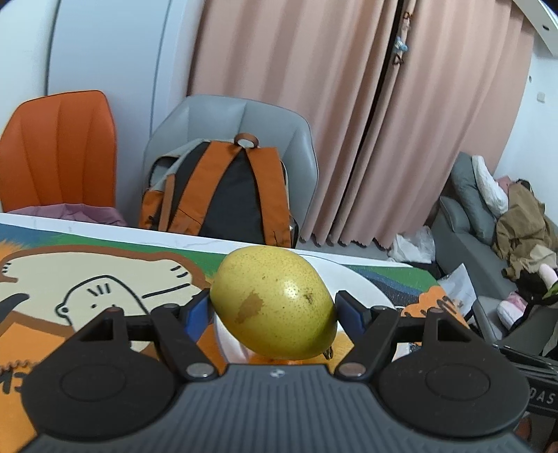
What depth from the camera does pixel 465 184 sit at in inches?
60.53

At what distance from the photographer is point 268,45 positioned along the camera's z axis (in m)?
1.03

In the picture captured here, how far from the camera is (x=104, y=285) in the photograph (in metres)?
0.25

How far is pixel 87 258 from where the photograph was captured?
0.27 m

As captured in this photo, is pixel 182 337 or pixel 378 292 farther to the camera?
pixel 378 292

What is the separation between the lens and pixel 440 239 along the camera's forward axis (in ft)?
5.31

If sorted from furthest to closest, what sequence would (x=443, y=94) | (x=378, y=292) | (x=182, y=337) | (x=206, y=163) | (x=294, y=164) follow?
(x=443, y=94)
(x=294, y=164)
(x=206, y=163)
(x=378, y=292)
(x=182, y=337)

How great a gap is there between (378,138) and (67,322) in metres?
1.55

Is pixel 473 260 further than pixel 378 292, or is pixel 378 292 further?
pixel 473 260

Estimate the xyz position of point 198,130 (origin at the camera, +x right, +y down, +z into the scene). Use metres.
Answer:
(-0.210, -0.274, 0.642)

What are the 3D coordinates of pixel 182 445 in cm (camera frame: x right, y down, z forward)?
(-1.8, 4.1, 3.4)

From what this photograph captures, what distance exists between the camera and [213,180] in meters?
0.56

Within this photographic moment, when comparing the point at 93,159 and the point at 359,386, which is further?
the point at 93,159

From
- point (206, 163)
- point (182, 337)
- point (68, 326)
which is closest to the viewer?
point (182, 337)

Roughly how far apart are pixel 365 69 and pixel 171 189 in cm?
118.9

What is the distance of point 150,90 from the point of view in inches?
27.53

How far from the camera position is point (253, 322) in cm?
11.3

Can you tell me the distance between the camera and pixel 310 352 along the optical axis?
119mm

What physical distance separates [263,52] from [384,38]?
25.33 inches

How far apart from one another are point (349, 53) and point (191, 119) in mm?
992

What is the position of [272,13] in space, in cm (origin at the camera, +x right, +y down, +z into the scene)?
(-1.5, -106.3, 92.4)

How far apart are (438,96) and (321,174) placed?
92.8 centimetres

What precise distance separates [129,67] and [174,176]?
1.640ft
